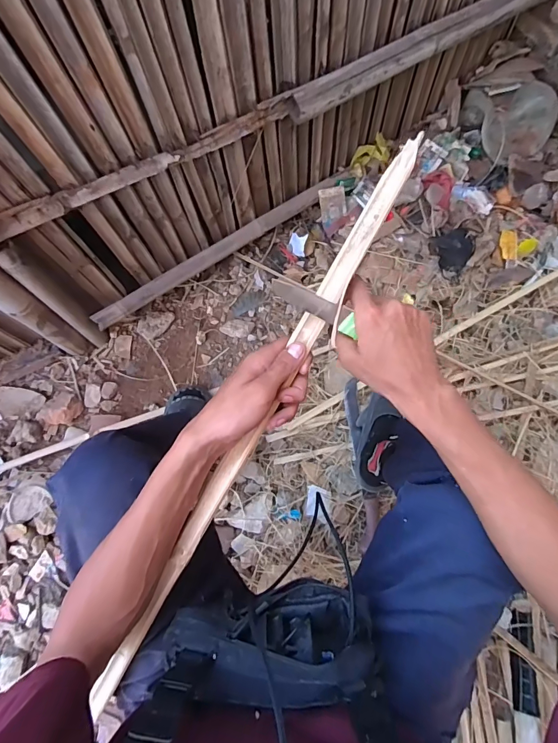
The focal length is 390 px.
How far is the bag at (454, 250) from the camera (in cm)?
104.3
